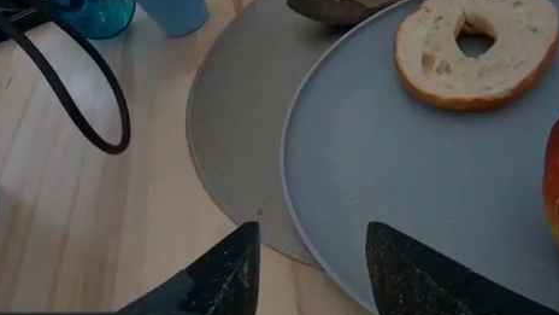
**Give me the side offset to the plate @ column 402, row 171, measured from the fingertips.**
5.7 cm right

**Report the distance the plate @ column 402, row 171 lies ahead of the fingertips along the gripper's heading.**
roughly 11.4 cm

